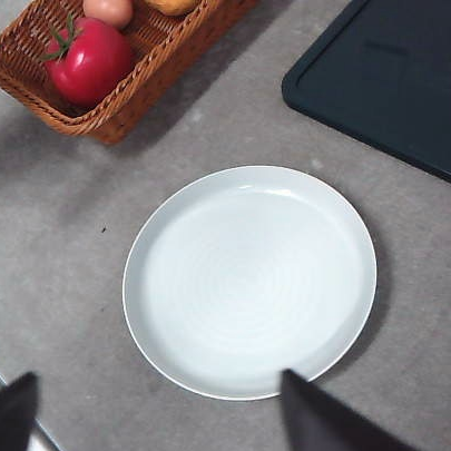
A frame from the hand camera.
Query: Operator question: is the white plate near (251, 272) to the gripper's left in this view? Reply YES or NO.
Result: NO
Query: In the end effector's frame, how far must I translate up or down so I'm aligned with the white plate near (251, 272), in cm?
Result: down by 7.0
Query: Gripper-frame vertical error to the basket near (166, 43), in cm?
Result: up by 9.3
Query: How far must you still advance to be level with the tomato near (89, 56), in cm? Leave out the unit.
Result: 38.0
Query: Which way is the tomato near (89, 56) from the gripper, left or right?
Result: left
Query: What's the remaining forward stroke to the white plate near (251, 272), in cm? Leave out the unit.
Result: 24.9
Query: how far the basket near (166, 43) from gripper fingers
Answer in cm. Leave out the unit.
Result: 37.6
